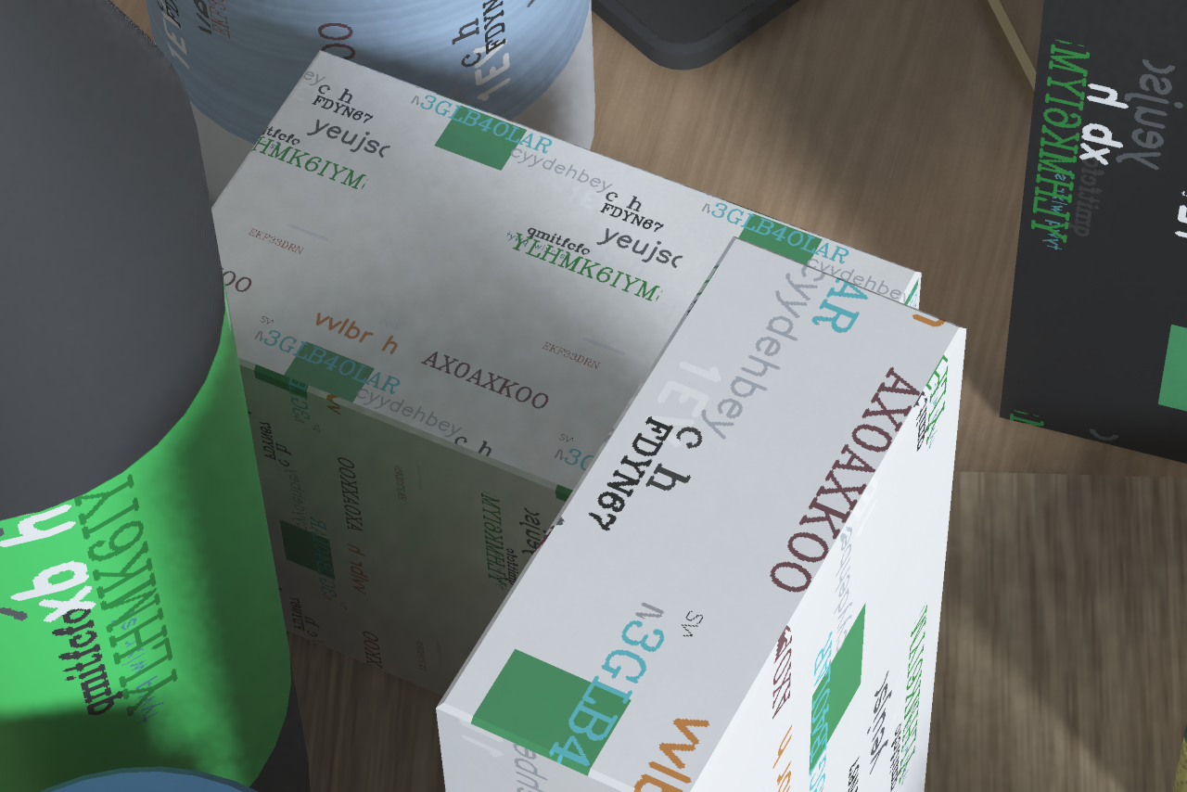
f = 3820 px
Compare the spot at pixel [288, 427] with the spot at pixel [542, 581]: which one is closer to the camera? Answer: The spot at pixel [542, 581].
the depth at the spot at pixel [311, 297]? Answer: Roughly 25.9 inches.
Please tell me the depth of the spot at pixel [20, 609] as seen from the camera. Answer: Roughly 22.8 inches.
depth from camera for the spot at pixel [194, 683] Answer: Roughly 24.4 inches.
